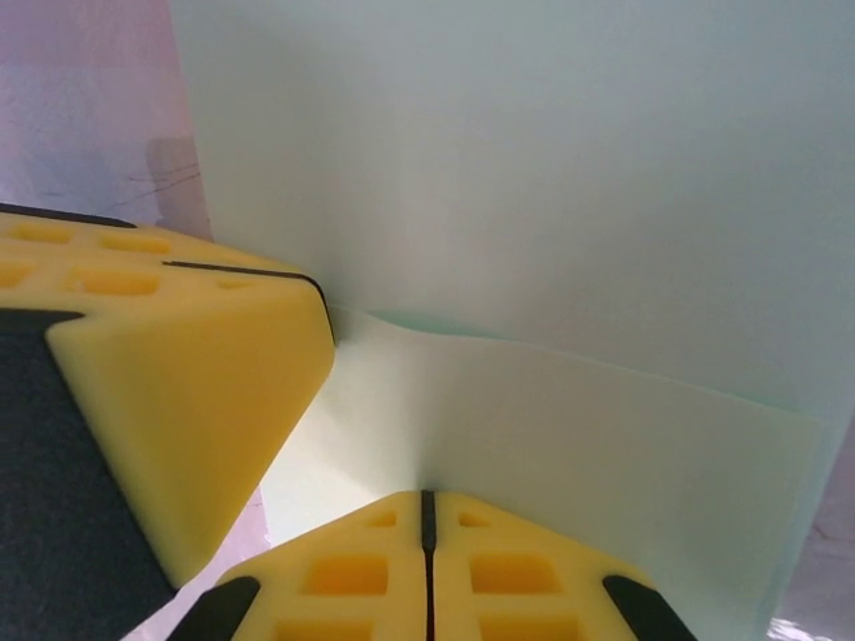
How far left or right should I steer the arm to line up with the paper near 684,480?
Right 33 millimeters
